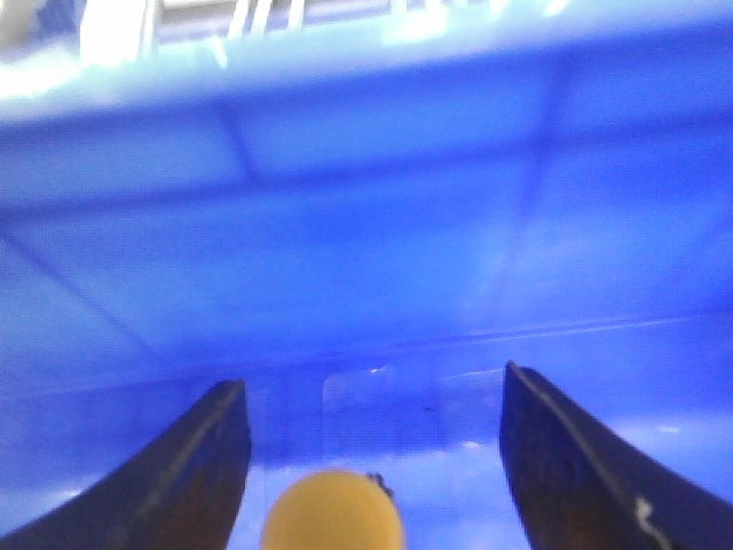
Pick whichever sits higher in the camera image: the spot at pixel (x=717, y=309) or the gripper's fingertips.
the spot at pixel (x=717, y=309)
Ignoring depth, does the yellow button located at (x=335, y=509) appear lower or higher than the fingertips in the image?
lower
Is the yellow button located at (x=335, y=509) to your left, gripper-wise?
yep
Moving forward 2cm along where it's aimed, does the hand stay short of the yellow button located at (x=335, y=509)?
yep
